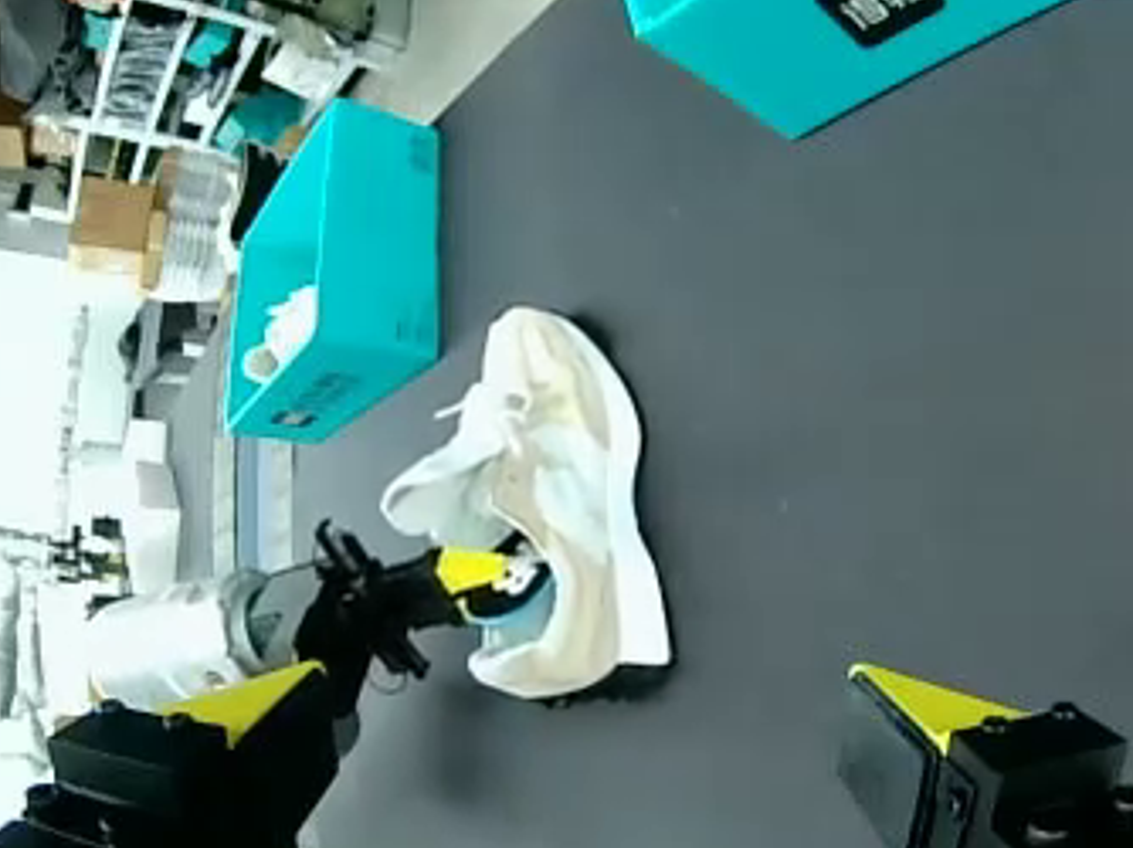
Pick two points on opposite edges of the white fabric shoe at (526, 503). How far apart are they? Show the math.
Actual size ~ 15.7 cm
Edge pixels: (393, 522), (631, 489)
Size in the image = sqrt((631 - 393)**2 + (522 - 489)**2) = 240 px
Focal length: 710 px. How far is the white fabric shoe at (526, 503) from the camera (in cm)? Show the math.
Depth = focal length * actual size / size in the image = 710 * 15.7 / 240 = 46.4 cm
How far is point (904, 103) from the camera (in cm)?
35.8
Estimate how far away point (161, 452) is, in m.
2.234
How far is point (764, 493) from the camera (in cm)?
40.9
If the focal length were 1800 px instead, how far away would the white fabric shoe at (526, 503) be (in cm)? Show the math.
Depth = focal length * actual size / size in the image = 1800 * 15.7 / 240 = 117.8 cm
